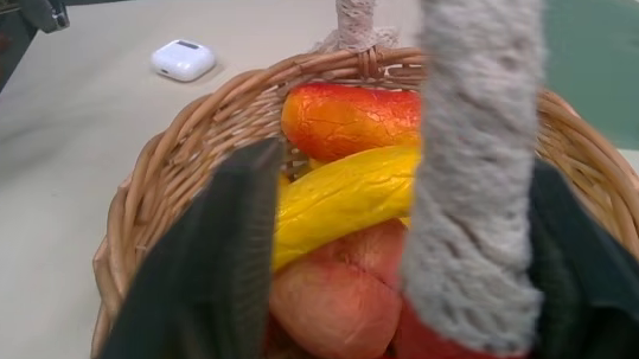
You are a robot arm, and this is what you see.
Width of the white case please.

roughly 5.6 cm

